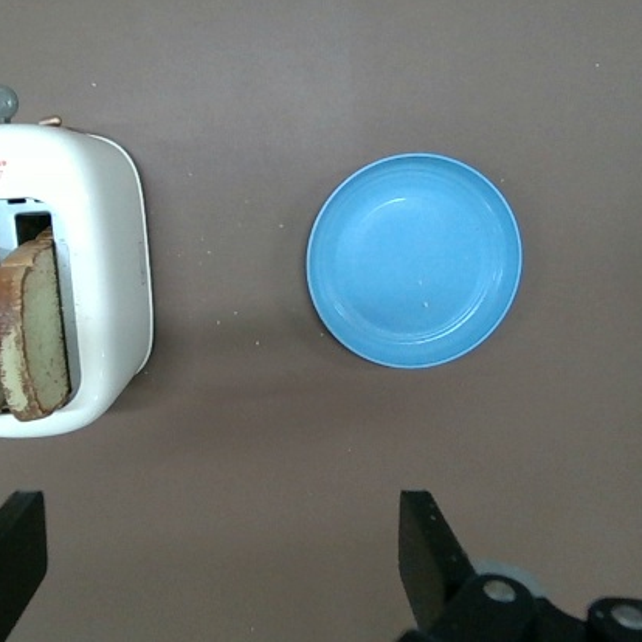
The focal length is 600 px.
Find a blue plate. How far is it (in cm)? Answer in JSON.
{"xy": [414, 261], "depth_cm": 56.5}
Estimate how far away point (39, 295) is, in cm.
38.0
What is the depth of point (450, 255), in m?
0.563
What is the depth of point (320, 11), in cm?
54.1
